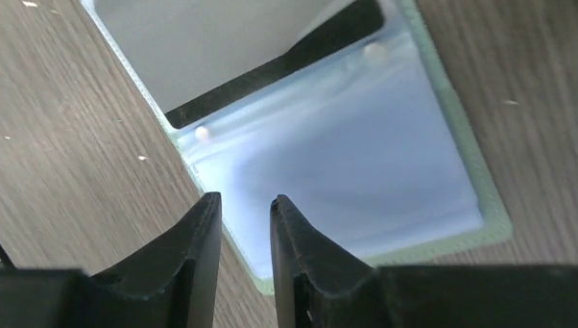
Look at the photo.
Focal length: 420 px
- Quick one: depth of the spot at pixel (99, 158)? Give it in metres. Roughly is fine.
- 0.19 m
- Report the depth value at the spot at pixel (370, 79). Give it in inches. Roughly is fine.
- 5 in
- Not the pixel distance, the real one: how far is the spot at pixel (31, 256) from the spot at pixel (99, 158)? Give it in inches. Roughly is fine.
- 4 in
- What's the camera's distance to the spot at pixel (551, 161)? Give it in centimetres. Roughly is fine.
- 14 cm
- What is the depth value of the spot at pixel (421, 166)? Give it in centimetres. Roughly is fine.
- 15 cm
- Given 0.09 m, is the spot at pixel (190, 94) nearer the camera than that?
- no
